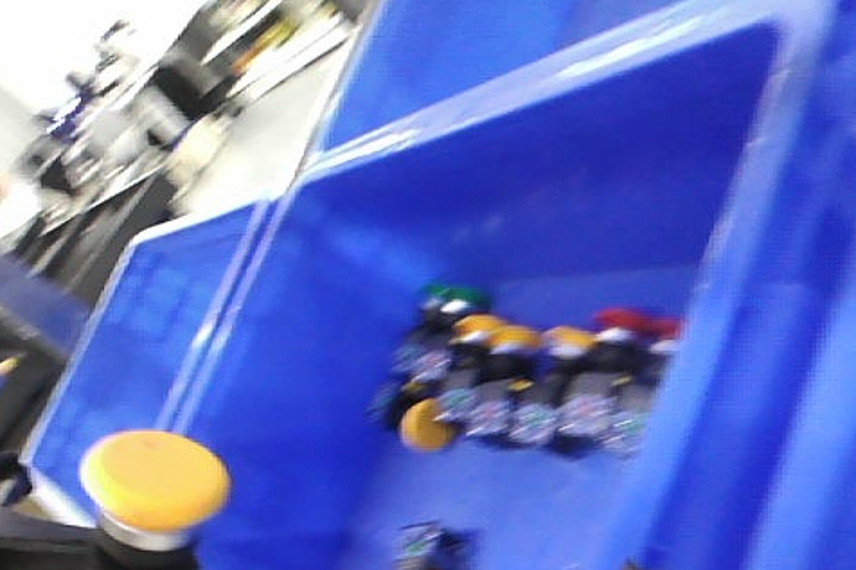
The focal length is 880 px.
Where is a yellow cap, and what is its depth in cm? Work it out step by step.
Position in the image: (157, 480)
Endpoints: (81, 480), (229, 480)
Size in pixels = 229 - 81 = 148 px
Physical size ≈ 4.1 cm
Distance from the camera = focal length · physical size / size in pixels = 880 · 4.1 / 148 = 24.4 cm
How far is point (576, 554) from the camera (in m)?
0.494
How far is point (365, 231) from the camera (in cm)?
68.4
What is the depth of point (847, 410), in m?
0.214
